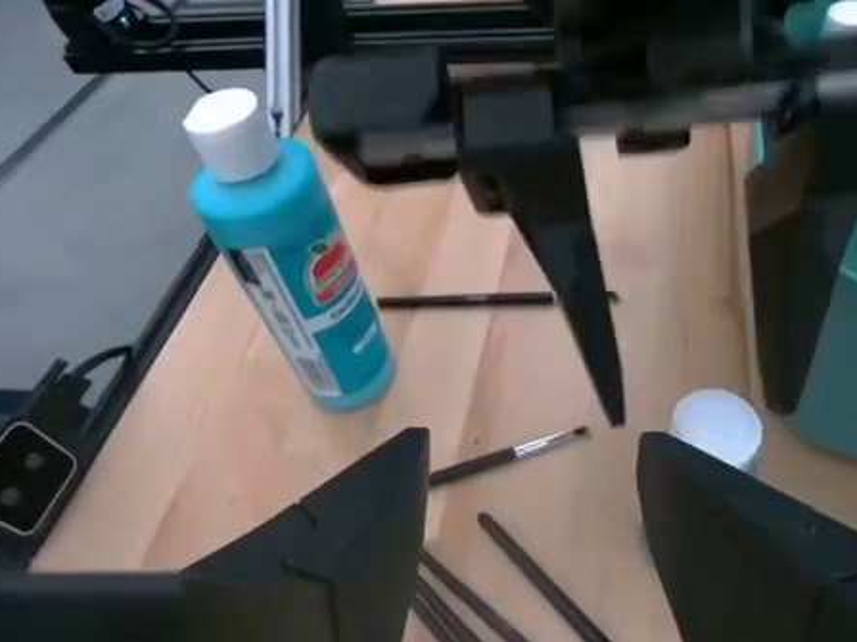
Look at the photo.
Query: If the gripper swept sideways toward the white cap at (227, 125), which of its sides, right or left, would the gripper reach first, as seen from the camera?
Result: right
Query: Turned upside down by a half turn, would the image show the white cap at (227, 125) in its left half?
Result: no
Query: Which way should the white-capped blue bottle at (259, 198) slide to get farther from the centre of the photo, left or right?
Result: left
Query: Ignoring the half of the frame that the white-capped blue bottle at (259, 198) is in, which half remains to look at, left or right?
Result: right
